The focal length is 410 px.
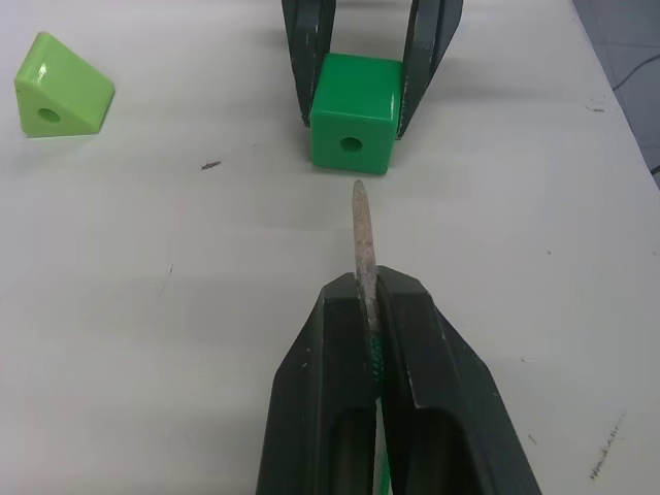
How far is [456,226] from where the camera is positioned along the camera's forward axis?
0.139 m

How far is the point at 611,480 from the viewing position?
0.327 feet

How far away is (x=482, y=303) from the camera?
0.125 m

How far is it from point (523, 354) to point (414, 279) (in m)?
0.056

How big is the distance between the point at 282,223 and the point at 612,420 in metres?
0.112

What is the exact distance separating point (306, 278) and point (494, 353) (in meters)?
0.060

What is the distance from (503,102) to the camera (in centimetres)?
16.6

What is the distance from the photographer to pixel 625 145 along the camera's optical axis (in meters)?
0.155

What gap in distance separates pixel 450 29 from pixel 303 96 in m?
0.052

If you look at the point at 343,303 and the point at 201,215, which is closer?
the point at 343,303

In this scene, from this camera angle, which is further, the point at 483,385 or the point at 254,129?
the point at 254,129

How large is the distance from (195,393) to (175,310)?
2.7cm

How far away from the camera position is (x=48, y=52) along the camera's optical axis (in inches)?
5.88

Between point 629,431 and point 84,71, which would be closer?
point 629,431

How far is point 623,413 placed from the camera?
107 millimetres

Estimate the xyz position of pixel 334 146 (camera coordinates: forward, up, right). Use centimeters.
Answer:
(13.9, 3.4, 0.1)

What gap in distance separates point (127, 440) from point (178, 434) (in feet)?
0.046

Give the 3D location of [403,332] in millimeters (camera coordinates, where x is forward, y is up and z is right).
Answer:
(67, -14, 12)

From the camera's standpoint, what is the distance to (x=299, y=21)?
134 millimetres

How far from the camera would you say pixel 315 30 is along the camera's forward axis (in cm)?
13.3

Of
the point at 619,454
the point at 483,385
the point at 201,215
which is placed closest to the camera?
the point at 483,385

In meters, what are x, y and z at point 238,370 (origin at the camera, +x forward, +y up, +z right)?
(0.115, -0.035, -0.026)

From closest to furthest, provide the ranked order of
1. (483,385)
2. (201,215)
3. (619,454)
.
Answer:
(483,385), (619,454), (201,215)
